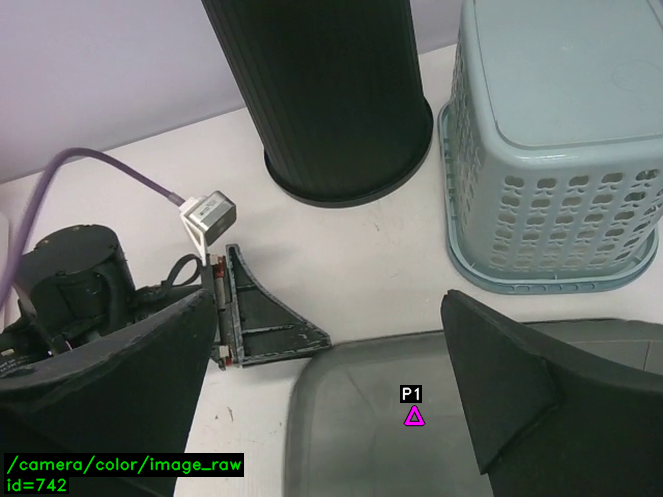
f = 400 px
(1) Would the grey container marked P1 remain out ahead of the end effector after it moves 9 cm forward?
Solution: no
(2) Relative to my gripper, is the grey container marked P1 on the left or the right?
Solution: right
